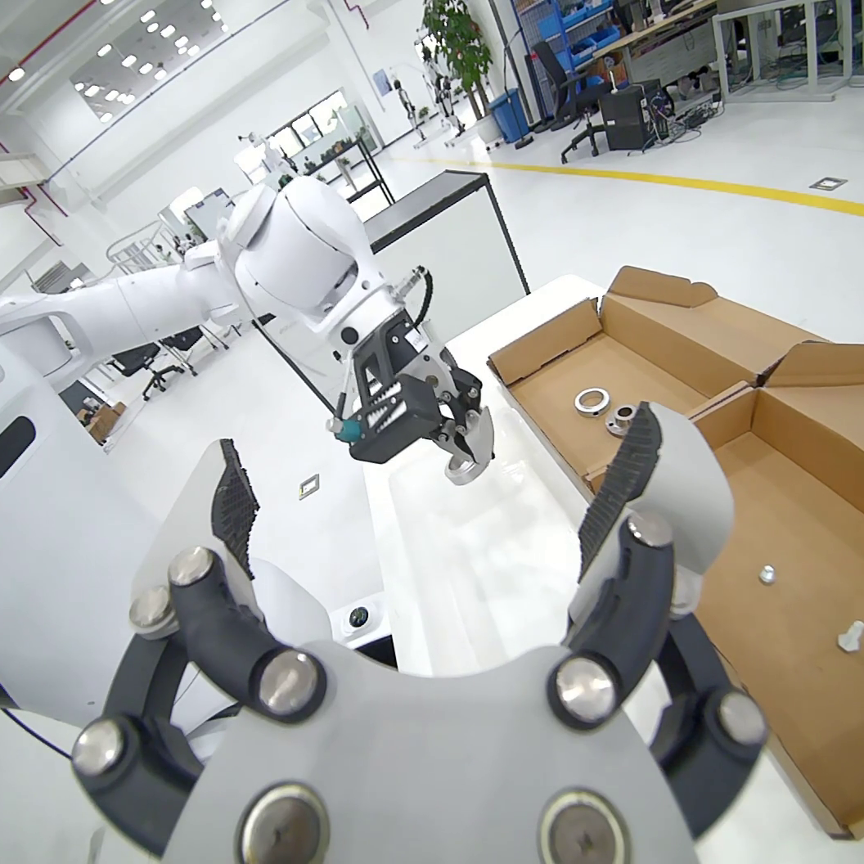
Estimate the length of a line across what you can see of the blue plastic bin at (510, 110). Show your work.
Physical size: about 47.8 cm
Edge pixels: (502, 96), (521, 137)
Size in the image = sqrt((521 - 502)^2 + (137 - 96)^2) = 45 px
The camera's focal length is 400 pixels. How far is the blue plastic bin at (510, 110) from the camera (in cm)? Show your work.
Depth = focal length * physical size / size in the image = 400 * 47.8 / 45 = 424.9 cm
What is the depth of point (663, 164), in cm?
265.2
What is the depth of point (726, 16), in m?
2.50
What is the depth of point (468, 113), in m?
5.19
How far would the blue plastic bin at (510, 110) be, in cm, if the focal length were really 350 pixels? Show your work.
Depth = focal length * physical size / size in the image = 350 * 47.8 / 45 = 371.8 cm
